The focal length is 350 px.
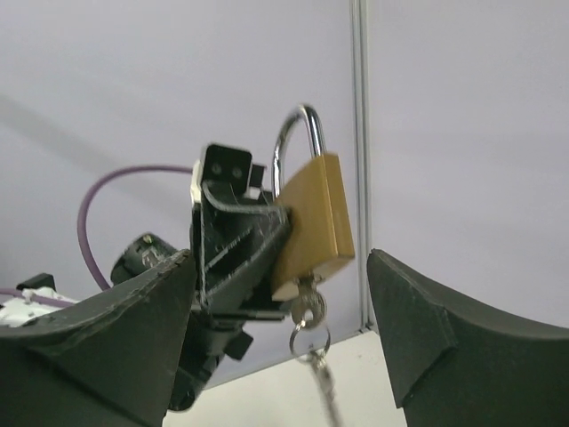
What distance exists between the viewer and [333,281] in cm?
100.5

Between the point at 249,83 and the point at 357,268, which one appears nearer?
the point at 249,83

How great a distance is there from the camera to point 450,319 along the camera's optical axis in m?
0.079

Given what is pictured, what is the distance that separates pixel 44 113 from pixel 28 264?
0.307 m

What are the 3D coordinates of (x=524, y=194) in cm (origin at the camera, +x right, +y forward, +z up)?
(39.7, 56.9, 3.6)

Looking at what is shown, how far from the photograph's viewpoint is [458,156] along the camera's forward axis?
2.207 ft

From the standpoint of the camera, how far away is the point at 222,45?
74.7 centimetres

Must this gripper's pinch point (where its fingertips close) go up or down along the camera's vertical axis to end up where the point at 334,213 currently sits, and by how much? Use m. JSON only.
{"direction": "up", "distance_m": 0.019}

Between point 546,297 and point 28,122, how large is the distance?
3.185ft

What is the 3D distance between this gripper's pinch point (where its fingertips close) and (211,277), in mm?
75

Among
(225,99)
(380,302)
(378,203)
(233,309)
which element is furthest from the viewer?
(378,203)

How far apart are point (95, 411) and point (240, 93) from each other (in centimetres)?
78.0

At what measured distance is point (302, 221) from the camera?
6.18 inches

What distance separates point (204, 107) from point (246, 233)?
25.14 inches

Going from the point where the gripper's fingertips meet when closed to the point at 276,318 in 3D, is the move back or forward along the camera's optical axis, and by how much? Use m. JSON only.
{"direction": "forward", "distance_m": 0.078}

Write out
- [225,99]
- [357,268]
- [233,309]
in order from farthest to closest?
[357,268], [225,99], [233,309]

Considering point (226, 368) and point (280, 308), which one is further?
point (226, 368)

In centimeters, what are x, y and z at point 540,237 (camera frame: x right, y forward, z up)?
(41.4, 55.6, -3.6)

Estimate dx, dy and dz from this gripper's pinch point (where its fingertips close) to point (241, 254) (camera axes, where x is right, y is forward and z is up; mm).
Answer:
(-24, 50, -5)

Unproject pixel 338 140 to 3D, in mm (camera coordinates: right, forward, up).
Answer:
(137, 904, 196)

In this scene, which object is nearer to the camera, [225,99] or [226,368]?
[225,99]

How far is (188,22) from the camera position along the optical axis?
0.711 m

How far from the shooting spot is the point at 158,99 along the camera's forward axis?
0.723 meters

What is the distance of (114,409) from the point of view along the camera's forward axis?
0.262 ft

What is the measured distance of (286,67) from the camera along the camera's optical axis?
809 mm

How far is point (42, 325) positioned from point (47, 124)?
29.38 inches

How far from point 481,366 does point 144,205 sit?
0.780m
